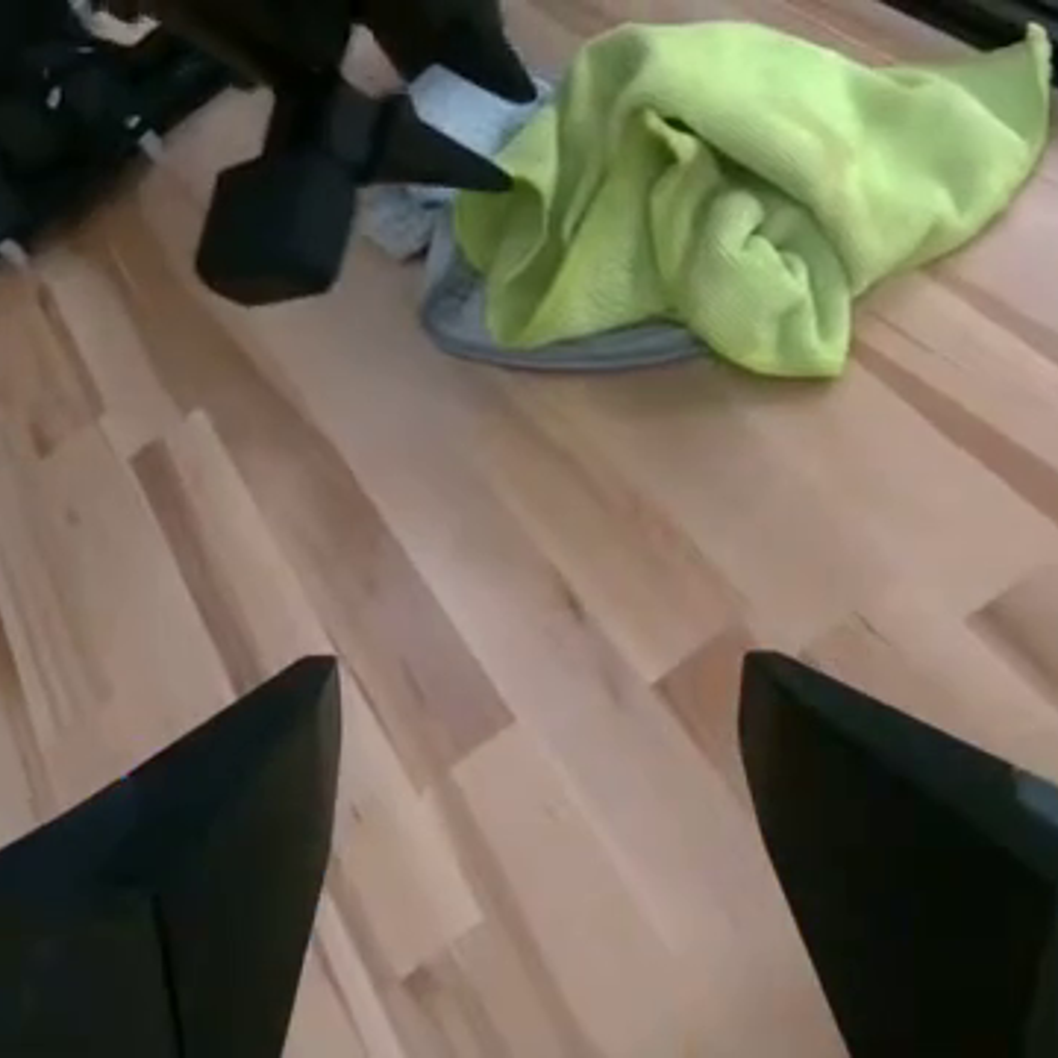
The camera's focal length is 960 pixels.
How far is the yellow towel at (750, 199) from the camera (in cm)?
37.1
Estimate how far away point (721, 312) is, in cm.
35.1
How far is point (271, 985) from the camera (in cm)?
8.1
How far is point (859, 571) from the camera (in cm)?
31.9
